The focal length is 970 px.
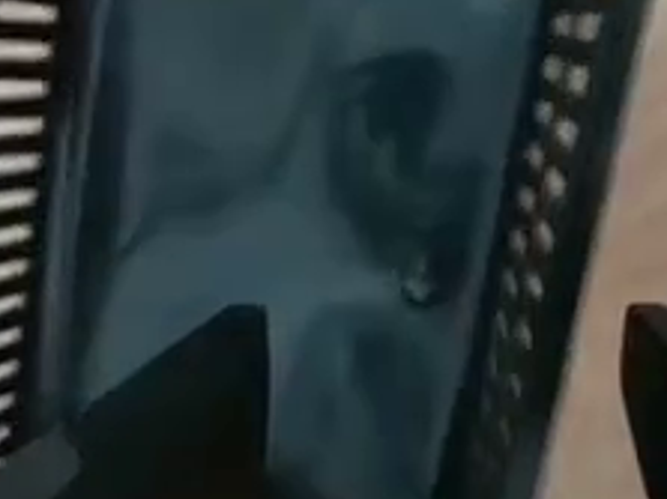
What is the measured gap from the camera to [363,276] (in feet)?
0.545

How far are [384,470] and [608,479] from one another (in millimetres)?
39

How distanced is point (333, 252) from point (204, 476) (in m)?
0.089

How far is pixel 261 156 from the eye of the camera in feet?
0.541

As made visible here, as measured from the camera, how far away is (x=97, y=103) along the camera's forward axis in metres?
0.167

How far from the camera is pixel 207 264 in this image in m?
0.171

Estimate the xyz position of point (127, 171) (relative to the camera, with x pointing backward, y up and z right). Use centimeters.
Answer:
(-16.9, 1.4, -3.6)

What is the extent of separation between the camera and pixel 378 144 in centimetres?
16.0

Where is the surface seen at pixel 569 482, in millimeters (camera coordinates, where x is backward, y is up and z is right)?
(-172, -41, 41)

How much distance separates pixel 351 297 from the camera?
167 millimetres

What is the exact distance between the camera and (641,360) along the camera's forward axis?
0.322 feet

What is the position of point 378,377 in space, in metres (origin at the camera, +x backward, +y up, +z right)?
(-0.169, -0.022, 0.008)

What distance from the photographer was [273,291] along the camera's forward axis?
0.559ft

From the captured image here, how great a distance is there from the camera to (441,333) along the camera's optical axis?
0.165m
